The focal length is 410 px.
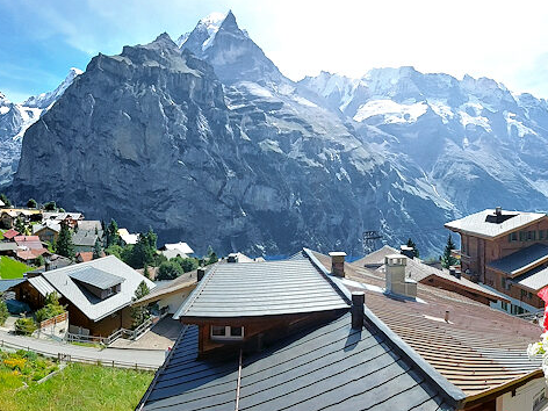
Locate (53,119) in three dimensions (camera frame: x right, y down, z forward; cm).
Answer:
(-3426, -1291, 6324)

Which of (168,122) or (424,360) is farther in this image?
(168,122)

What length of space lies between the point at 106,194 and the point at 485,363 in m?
62.9

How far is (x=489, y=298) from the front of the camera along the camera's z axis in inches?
649

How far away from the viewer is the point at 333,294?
17.2 feet

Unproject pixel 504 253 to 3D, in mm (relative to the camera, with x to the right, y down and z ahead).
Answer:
(10856, 2488, 20426)

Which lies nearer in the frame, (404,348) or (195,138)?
(404,348)

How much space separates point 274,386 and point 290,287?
206cm

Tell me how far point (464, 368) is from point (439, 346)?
1.99ft

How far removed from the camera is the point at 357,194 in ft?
270

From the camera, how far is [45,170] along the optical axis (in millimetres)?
61408

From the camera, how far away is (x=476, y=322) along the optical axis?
684 cm

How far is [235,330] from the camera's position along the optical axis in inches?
192

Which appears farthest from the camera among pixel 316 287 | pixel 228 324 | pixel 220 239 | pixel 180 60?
pixel 180 60

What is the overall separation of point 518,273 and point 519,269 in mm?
178

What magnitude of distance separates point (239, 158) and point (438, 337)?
6810cm

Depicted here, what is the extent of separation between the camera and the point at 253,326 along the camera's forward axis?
4.70 m

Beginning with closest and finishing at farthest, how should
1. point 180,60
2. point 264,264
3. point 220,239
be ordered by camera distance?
point 264,264 < point 220,239 < point 180,60

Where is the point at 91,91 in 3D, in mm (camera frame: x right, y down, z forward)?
(-28104, -16826, 63265)

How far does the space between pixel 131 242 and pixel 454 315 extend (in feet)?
119

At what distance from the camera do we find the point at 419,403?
285 cm

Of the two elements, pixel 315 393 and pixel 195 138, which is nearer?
pixel 315 393

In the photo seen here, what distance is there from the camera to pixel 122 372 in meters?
12.1
